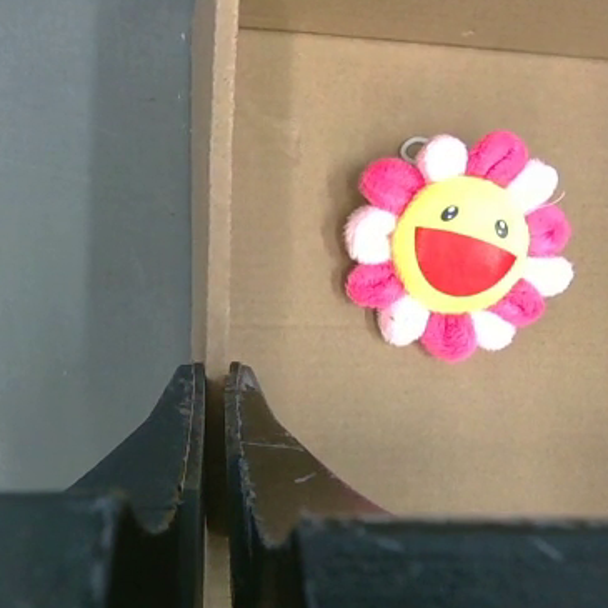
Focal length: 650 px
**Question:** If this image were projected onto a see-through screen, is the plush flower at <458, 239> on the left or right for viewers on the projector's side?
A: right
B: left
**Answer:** A

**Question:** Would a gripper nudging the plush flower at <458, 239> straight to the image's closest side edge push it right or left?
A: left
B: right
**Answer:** B

